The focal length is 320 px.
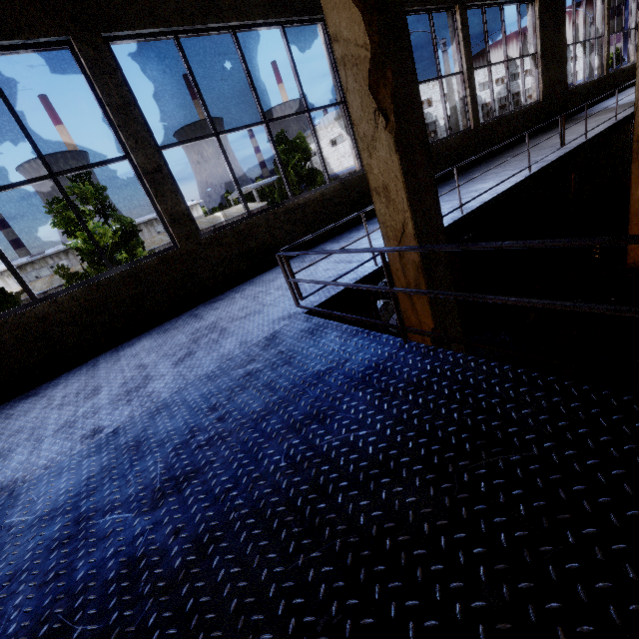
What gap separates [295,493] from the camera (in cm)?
139

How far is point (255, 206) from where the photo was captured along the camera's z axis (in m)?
28.4

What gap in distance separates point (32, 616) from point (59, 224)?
20746 mm

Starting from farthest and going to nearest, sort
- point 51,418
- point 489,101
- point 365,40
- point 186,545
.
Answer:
point 489,101
point 51,418
point 365,40
point 186,545

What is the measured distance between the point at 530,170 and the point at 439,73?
387 cm

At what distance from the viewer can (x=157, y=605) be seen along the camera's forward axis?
3.83 ft

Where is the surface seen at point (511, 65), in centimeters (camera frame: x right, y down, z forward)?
(2874, -3800, 4778)

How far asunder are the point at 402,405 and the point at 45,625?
5.63ft

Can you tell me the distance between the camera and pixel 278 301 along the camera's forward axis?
12.9 ft

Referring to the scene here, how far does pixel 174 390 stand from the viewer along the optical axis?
8.80 ft

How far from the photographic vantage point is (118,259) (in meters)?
19.4

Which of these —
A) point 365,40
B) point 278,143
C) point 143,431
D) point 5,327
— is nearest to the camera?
point 143,431

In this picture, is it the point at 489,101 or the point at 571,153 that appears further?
the point at 489,101

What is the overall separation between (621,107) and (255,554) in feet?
46.7

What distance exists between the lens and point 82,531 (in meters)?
1.61

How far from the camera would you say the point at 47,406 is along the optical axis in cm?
335

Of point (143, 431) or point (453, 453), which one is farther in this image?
point (143, 431)

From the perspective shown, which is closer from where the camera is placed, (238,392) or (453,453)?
(453,453)

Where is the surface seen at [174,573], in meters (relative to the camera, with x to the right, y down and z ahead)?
(-0.57, 1.00, 1.25)

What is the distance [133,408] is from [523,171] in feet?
23.5

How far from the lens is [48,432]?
278 cm

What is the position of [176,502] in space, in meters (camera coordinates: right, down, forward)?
(-0.71, 0.90, 1.58)

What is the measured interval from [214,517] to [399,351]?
137cm
